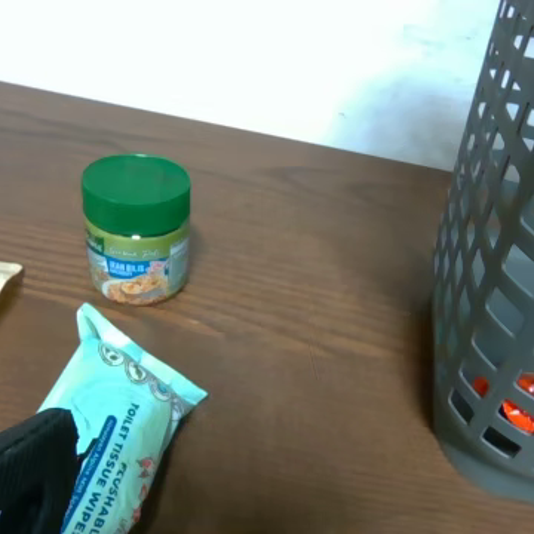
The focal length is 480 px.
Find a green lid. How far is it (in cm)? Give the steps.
Location: (135, 184)
Opposite edges: (83, 195), (189, 195)
Size in the image = 189 - 83 = 106 px
Actual size: about 6.1 cm
Distance = focal length * actual size / size in the image = 480 * 6.1 / 106 = 27.6 cm
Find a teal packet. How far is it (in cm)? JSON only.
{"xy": [128, 398], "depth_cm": 22.4}
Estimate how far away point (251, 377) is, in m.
0.305
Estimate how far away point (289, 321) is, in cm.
35.2
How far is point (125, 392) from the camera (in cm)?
22.5
